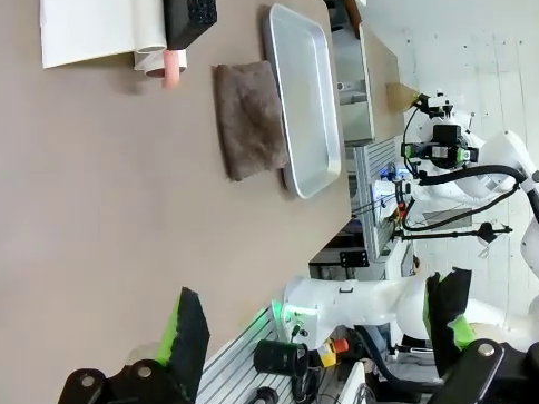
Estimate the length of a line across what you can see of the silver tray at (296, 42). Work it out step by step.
Actual size ~ 37.4 cm
Edge pixels: (291, 10), (318, 192)
Size in pixels = sqrt((318 - 291)**2 + (192 - 10)**2) = 184 px
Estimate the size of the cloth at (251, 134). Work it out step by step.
Actual size ~ 15.9 cm
Edge pixels: (242, 66), (257, 172)
Size in pixels = sqrt((257 - 242)**2 + (172 - 66)**2) = 107 px
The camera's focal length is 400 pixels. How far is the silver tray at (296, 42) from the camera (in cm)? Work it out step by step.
Distance from the camera = focal length * actual size / size in pixels = 400 * 37.4 / 184 = 81.3 cm
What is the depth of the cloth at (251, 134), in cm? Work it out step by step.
Distance from the camera = focal length * actual size / size in pixels = 400 * 15.9 / 107 = 59.4 cm
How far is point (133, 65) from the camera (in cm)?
37.8
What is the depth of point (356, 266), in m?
2.241
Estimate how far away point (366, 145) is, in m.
2.195
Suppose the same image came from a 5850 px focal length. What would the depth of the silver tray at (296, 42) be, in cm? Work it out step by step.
Distance from the camera = focal length * actual size / size in pixels = 5850 * 37.4 / 184 = 1189.1 cm
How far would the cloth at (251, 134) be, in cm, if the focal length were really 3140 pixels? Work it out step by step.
Distance from the camera = focal length * actual size / size in pixels = 3140 * 15.9 / 107 = 466.6 cm
